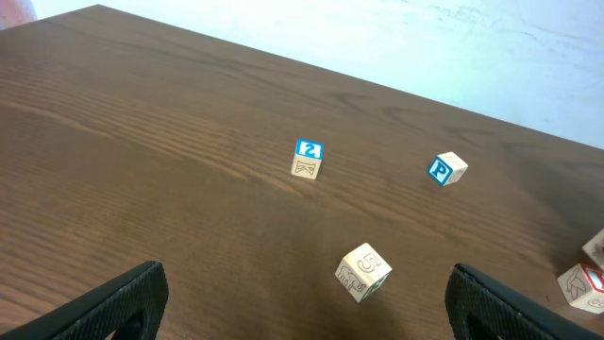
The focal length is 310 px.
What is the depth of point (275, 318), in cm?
22.7
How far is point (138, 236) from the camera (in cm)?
25.3
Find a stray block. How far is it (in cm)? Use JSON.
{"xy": [581, 280], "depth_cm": 28.2}
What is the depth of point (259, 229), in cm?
28.3
